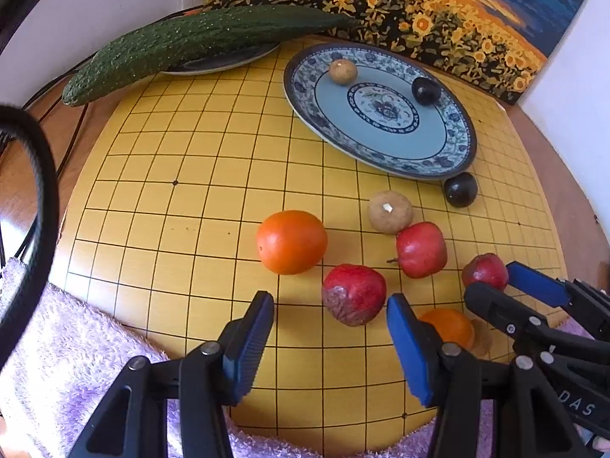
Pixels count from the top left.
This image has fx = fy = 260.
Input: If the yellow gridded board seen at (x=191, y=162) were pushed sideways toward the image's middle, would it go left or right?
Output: right
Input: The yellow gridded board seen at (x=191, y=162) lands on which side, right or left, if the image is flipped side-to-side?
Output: right
